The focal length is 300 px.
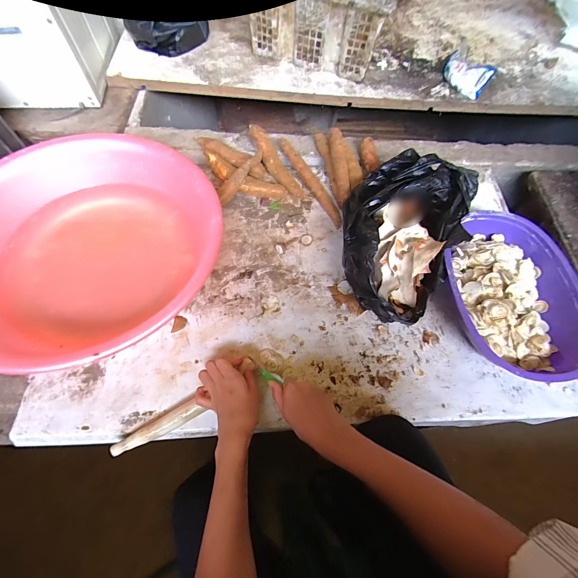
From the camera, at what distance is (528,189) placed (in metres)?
0.69

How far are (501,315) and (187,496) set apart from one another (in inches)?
23.69

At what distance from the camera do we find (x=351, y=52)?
2.362 ft

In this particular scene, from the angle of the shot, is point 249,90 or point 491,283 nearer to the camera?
point 491,283

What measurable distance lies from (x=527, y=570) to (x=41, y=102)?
3.430ft

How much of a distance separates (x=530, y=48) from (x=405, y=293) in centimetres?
97.3

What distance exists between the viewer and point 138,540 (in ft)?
2.79

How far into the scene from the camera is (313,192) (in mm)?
645

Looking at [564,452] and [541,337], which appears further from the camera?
[564,452]

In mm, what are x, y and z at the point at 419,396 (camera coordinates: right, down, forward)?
(208, 171, 484)

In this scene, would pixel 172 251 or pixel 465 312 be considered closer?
pixel 465 312

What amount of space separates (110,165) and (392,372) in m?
0.62

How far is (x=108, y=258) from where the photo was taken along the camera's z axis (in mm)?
544

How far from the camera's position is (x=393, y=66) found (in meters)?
0.81

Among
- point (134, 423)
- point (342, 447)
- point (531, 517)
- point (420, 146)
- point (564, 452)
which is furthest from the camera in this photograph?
point (564, 452)

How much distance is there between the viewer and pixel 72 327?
472 mm

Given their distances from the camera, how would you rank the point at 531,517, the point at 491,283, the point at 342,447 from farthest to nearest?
the point at 531,517, the point at 491,283, the point at 342,447

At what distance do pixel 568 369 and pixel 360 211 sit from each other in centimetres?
39.7

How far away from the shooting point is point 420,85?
30.84 inches

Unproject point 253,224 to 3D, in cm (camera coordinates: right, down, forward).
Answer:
(-7.2, -13.2, 62.0)

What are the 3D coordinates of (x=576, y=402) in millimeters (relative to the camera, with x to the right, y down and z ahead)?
(463, 183, 488)

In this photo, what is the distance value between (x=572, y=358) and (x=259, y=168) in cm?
64.1

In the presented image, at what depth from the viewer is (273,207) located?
643mm
